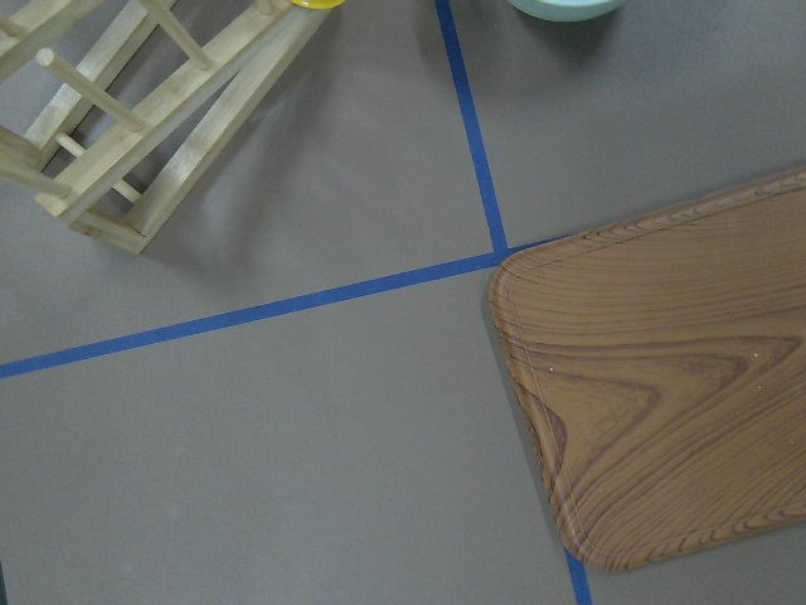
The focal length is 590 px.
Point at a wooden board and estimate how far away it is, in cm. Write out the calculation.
Pixel: (668, 405)
Opposite edges: (641, 218), (736, 540)
Apparent span = √((736 − 641)² + (540 − 218)²) = 336 px
Physical span ≈ 21.4 cm
Distance from the camera = focal length × physical span ÷ apparent span = 590 × 21.4 ÷ 336 = 37.6 cm
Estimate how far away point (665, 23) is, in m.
0.41
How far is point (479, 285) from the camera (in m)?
0.41
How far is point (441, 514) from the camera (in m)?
0.40
